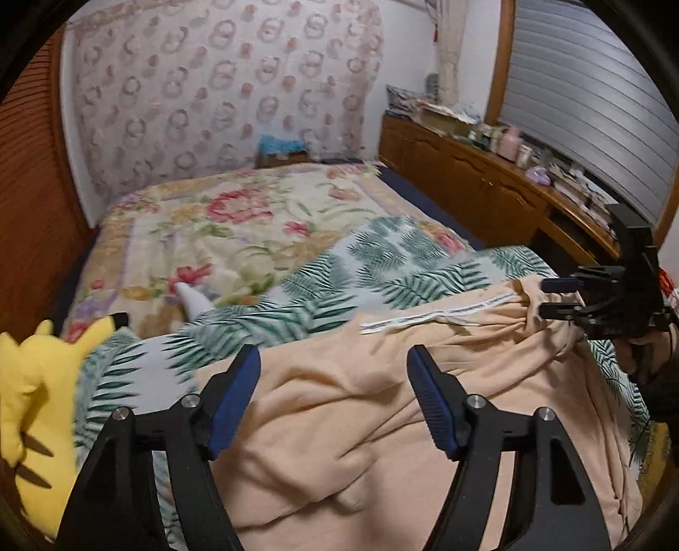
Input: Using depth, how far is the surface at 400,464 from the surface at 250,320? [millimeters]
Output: 167
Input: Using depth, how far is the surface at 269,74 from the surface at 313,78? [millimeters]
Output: 318
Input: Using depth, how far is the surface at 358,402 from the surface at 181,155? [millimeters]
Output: 1958
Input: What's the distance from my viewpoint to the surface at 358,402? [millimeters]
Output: 155
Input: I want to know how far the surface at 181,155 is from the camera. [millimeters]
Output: 1459
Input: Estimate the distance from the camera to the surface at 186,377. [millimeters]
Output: 172
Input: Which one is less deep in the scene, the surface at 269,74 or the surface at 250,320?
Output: surface at 250,320
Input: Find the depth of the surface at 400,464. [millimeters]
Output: 143
